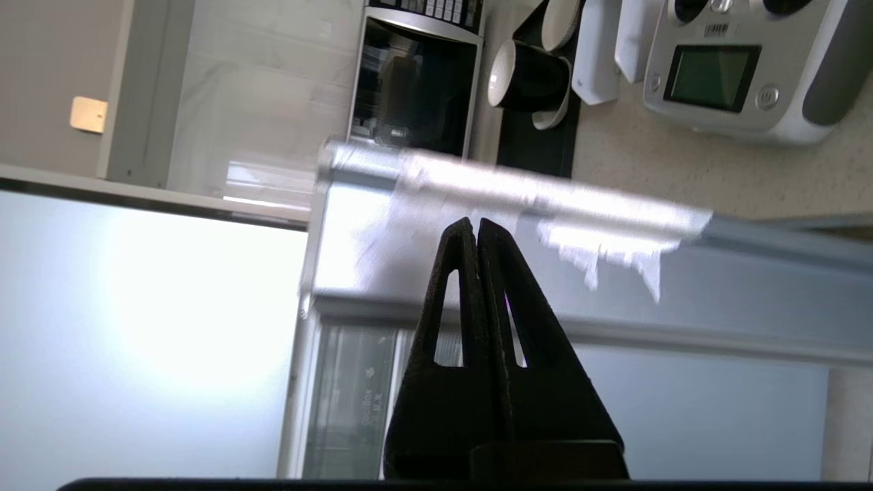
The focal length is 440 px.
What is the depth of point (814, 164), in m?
0.312
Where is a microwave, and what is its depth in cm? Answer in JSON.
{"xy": [419, 55], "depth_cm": 99.6}
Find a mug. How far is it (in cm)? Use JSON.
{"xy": [528, 79], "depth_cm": 62.0}
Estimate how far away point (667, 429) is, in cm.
88.1
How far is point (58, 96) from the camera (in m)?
1.190
